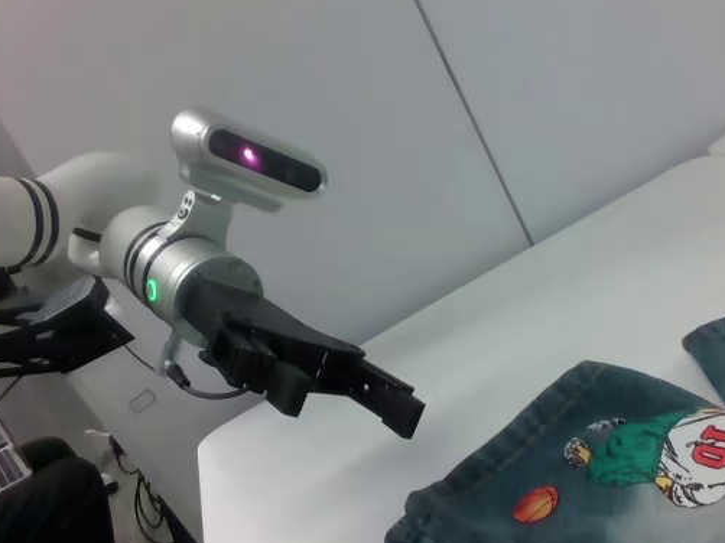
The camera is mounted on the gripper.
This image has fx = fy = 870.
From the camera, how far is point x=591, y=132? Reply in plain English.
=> Point x=591, y=132 sits about 90.9 centimetres away.
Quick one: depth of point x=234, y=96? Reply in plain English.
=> 83.4 centimetres from the camera.
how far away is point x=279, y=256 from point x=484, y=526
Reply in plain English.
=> Straight line: 44.7 centimetres.
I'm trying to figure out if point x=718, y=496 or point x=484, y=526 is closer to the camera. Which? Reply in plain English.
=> Point x=718, y=496 is closer to the camera.
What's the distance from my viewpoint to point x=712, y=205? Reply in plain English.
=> Maybe 77.0 centimetres.
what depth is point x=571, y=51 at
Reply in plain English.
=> It's about 88.6 centimetres away.
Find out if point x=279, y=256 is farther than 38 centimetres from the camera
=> Yes
